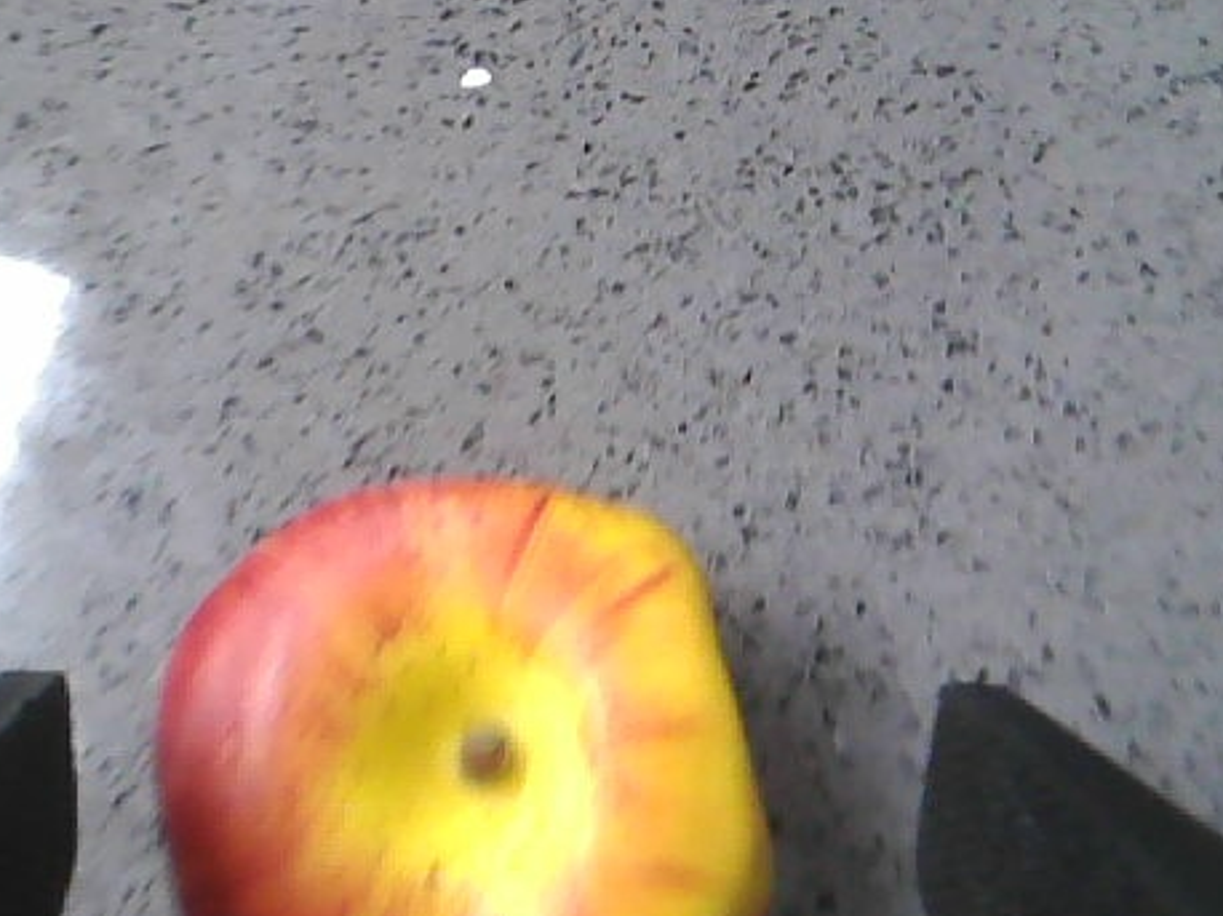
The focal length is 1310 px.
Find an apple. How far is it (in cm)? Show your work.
Position in the image: (468, 826)
Edges: (172, 852), (743, 738)
Size in pixels = sqrt((743 - 172)**2 + (852 - 738)**2) = 582 px
Physical size ~ 6.0 cm
Depth = focal length * physical size / size in pixels = 1310 * 6.0 / 582 = 13.5 cm
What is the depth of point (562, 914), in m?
0.13
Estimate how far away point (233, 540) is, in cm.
20.7
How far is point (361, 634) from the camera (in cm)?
14.0
